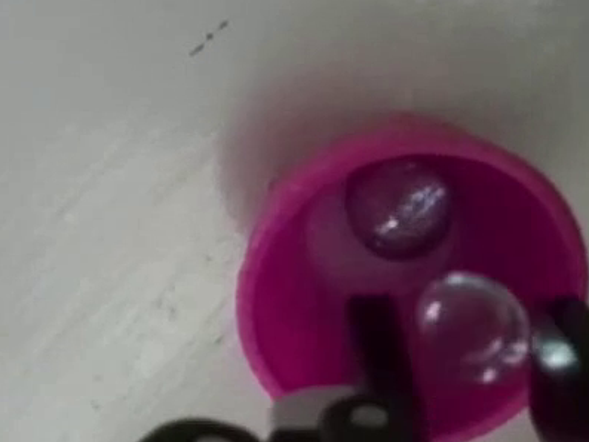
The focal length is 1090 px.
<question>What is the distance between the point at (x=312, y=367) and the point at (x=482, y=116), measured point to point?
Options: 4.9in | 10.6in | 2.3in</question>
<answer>2.3in</answer>
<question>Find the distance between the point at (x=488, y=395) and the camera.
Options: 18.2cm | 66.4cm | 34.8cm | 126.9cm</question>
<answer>18.2cm</answer>
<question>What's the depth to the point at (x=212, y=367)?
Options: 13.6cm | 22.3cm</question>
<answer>22.3cm</answer>
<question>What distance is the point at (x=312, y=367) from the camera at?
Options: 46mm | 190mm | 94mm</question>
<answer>190mm</answer>
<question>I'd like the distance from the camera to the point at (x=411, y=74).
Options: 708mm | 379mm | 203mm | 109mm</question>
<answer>203mm</answer>
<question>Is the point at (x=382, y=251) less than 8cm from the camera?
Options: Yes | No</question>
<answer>No</answer>
